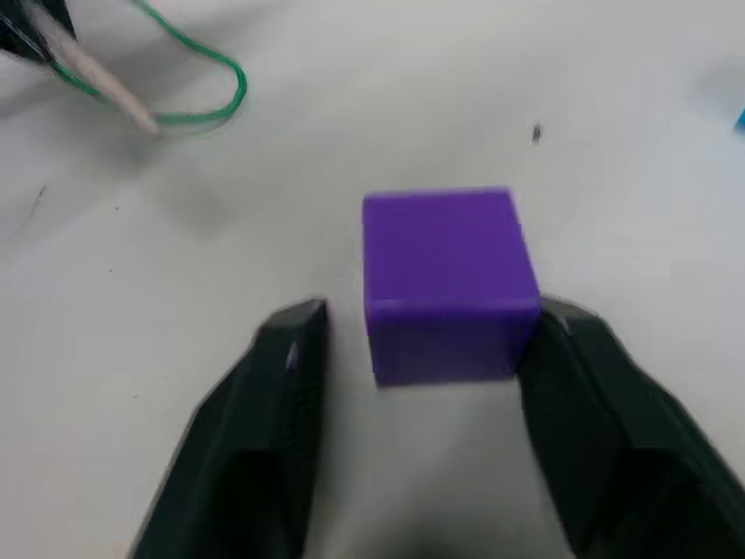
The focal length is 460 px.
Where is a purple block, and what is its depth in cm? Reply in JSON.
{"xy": [448, 285], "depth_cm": 7.5}
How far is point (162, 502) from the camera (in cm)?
5.7
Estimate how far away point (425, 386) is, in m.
0.094
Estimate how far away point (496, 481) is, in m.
0.081
